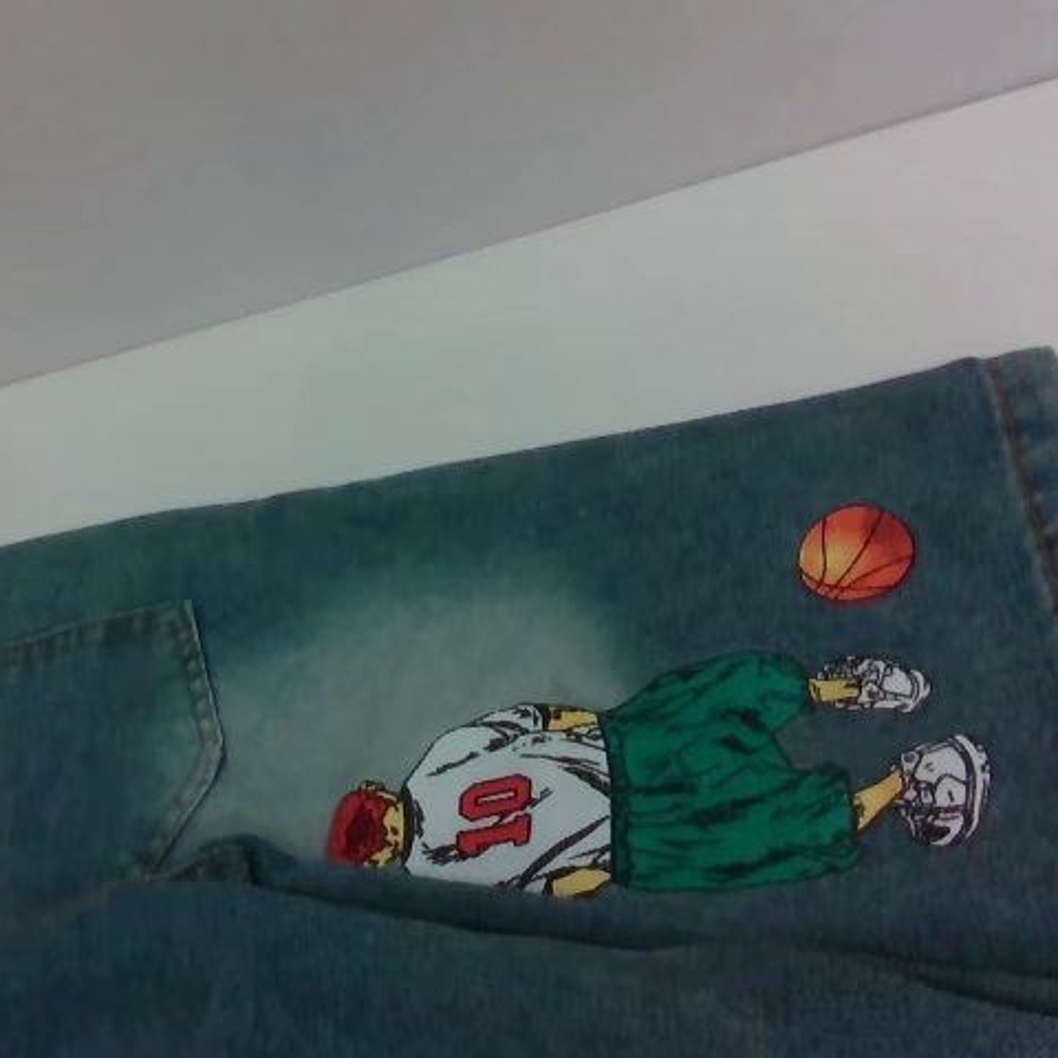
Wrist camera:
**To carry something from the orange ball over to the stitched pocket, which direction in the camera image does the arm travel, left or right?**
left

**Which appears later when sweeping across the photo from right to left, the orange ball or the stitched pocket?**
the stitched pocket

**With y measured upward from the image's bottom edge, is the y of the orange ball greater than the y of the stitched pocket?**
yes

